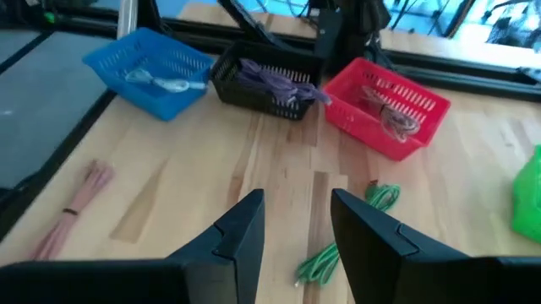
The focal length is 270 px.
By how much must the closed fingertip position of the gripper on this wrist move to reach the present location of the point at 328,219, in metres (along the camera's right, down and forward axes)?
(0.052, 0.061, 0.216)

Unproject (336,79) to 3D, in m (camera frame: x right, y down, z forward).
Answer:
(0.086, -0.104, 0.394)

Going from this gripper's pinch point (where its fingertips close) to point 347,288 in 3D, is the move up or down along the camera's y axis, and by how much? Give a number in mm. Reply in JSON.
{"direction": "down", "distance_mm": 122}

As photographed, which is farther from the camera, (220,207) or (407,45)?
(407,45)

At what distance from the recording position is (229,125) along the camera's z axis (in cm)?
40.3

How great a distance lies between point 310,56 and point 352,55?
0.086 m

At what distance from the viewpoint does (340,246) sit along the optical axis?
0.093 meters

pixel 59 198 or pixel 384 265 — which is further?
pixel 59 198

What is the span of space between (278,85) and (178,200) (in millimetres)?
191

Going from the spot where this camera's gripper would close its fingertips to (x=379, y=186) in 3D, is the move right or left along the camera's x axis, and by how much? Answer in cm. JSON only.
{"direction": "right", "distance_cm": 11.9}

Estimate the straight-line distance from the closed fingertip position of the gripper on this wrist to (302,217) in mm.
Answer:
223

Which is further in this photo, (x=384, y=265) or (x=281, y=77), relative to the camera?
(x=281, y=77)

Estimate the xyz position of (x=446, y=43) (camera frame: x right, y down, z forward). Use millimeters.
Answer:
(357, -228, 567)

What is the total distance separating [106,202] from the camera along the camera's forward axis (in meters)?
0.318

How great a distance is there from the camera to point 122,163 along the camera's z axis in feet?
1.154

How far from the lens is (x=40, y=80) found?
165.9 cm

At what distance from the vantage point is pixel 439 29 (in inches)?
91.18

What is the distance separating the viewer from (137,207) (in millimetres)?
317

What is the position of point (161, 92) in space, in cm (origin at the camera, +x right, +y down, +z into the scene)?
(-15.6, -8.1, 37.0)

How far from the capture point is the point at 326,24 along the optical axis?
560 mm

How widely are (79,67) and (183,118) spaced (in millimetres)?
1839

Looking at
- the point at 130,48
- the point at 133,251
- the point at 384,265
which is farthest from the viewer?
the point at 130,48

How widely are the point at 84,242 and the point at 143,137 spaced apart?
0.492ft

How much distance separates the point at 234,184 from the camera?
13.54 inches

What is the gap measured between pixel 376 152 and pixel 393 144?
0.112ft

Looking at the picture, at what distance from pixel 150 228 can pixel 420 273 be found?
1.012ft

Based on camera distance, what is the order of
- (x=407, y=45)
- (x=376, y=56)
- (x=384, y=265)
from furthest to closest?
(x=407, y=45) > (x=376, y=56) > (x=384, y=265)
